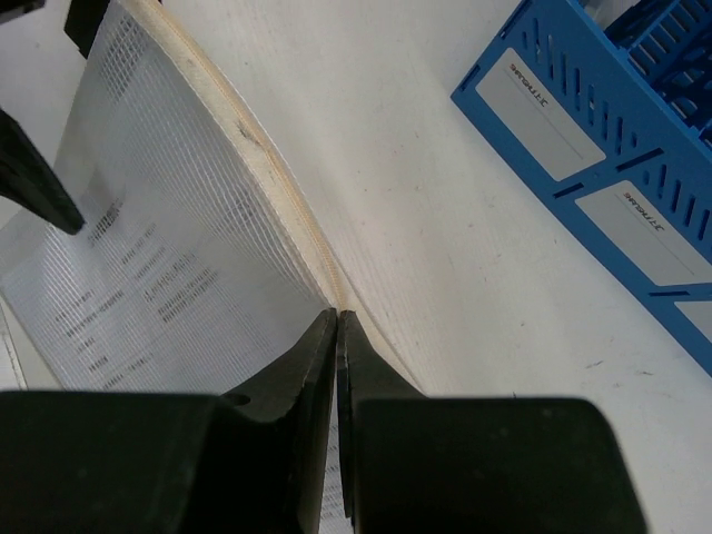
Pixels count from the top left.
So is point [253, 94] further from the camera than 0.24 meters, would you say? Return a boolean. True
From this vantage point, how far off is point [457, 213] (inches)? 12.6 inches
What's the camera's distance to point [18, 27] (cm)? 28.8 centimeters
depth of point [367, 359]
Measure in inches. 3.9 inches
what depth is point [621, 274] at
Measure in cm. 32.6 centimeters
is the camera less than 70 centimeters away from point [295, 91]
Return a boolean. True
